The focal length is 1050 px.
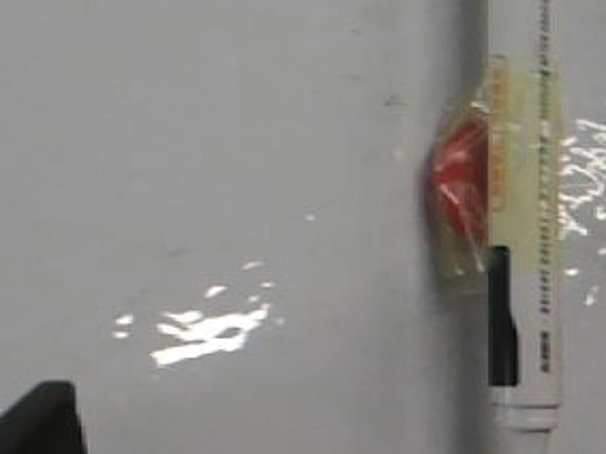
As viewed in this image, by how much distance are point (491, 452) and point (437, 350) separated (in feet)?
0.086

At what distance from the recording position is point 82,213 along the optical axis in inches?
8.24

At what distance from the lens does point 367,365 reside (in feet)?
0.748

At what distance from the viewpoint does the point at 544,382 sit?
213 millimetres

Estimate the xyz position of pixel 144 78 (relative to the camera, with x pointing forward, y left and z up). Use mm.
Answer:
(216, 32, 30)

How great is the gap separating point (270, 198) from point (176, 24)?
41mm

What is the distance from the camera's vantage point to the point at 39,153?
0.680ft

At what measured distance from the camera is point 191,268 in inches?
8.50

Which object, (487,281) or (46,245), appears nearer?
(46,245)

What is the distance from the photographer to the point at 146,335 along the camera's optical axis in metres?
0.212

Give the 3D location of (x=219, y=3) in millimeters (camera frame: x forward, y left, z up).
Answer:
(224, 18, 48)

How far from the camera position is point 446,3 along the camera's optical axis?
0.246 metres

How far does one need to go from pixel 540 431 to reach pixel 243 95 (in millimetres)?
93

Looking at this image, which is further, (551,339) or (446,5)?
(446,5)

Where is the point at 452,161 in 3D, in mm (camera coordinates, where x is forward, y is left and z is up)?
(232, -33, 14)

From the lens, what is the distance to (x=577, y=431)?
0.246 metres

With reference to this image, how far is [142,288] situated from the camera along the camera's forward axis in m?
0.212

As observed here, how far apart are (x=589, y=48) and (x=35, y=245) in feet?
0.471

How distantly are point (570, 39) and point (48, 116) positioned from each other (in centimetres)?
12.9

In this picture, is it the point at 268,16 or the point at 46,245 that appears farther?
the point at 268,16
